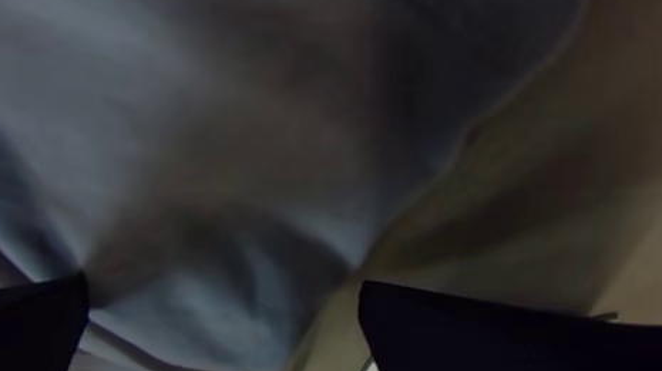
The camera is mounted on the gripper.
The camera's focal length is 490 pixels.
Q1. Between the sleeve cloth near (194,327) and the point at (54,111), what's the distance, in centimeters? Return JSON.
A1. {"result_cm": 6.2}

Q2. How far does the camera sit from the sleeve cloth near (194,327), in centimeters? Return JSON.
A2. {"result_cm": 11.1}

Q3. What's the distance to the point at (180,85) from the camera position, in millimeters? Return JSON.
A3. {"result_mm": 74}

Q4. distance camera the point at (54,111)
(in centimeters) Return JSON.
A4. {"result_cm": 7.3}

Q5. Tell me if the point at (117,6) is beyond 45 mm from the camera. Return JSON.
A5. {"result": true}

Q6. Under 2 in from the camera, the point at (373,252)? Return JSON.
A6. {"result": false}

